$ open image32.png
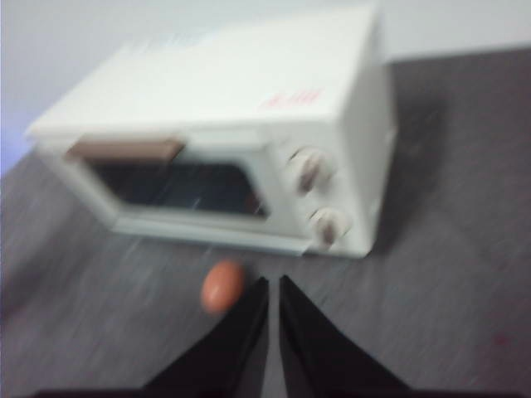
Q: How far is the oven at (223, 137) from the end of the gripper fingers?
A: 0.214 m.
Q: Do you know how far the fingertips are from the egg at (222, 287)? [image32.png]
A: 0.284 m.
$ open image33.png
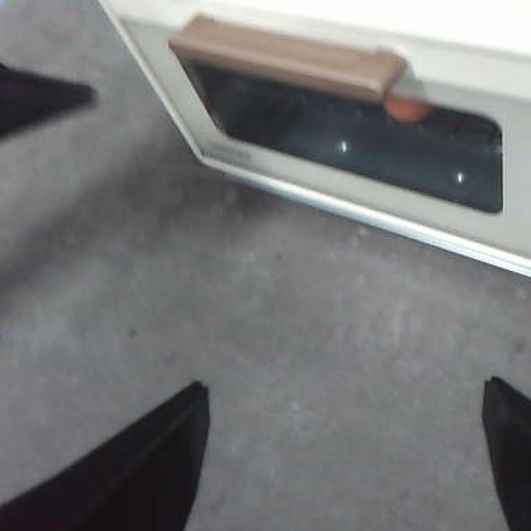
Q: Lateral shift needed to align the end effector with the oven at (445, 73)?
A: 0.048 m right.
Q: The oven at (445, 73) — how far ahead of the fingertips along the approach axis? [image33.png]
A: 0.205 m.
